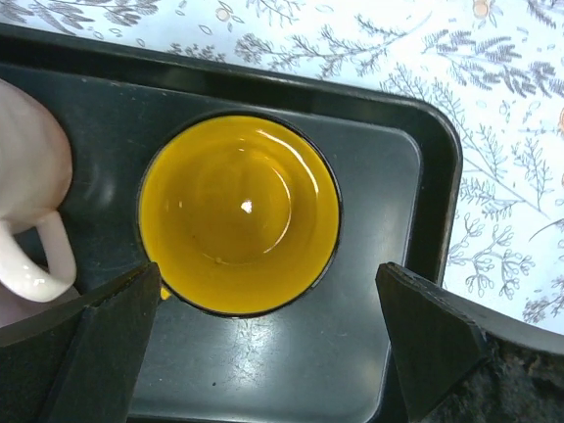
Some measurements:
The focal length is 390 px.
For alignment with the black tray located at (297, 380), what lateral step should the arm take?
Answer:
Right: 0.019 metres.
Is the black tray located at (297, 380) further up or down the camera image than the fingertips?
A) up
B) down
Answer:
B) down
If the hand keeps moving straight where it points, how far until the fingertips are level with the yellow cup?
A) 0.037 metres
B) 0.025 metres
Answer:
A) 0.037 metres
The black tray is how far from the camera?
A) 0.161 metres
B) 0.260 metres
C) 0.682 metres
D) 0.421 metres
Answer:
B) 0.260 metres
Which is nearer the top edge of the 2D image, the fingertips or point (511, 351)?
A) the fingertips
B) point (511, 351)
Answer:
A) the fingertips
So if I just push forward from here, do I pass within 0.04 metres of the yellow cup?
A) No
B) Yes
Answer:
B) Yes
